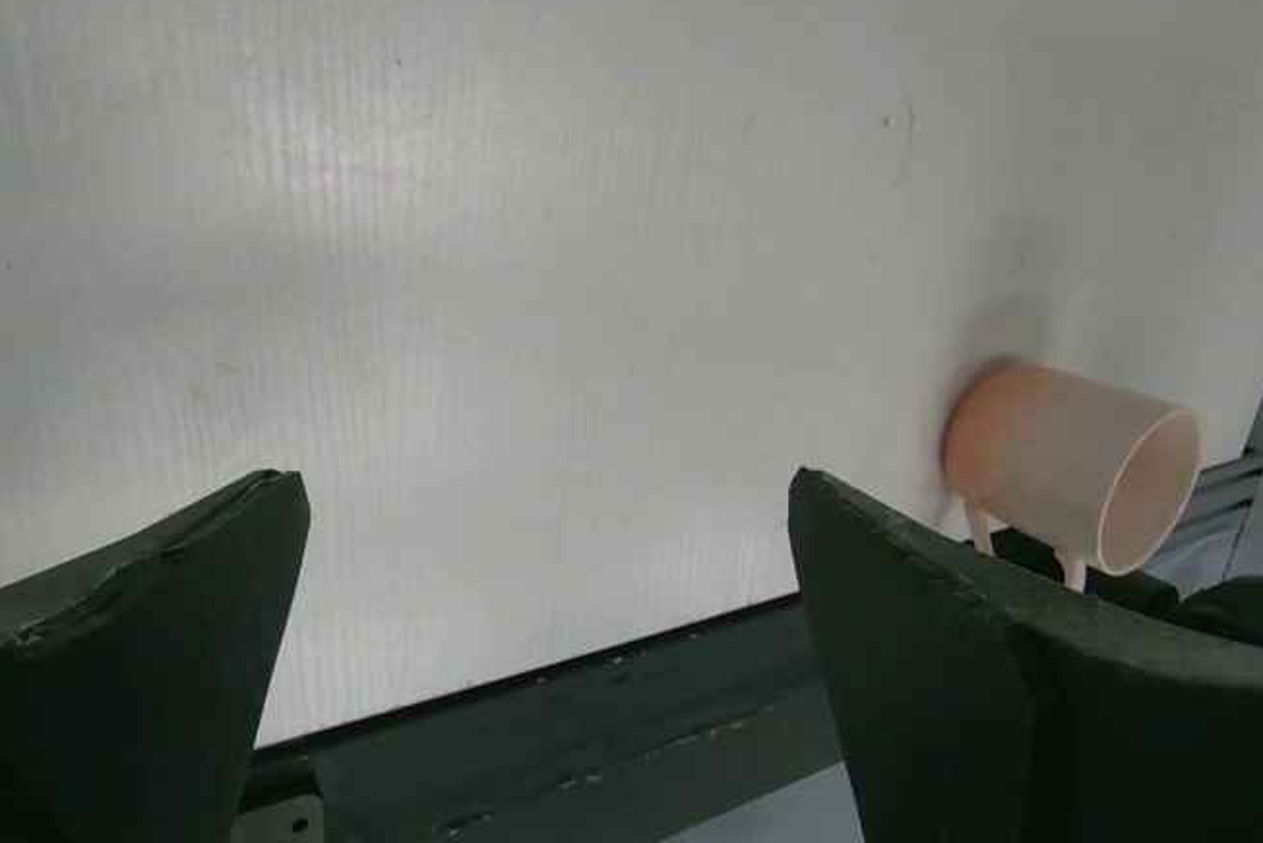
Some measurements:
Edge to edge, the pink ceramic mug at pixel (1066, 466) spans 8 cm.
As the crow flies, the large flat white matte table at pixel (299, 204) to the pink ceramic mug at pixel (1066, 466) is 37 cm.
